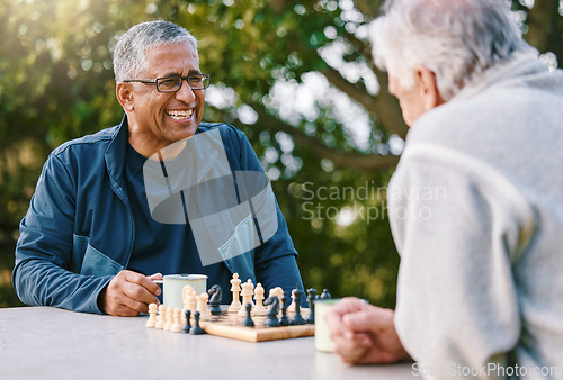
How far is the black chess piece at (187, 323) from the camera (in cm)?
209.2
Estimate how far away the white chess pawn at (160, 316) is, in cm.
217.0
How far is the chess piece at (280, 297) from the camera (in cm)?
225.3
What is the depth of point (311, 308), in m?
2.19
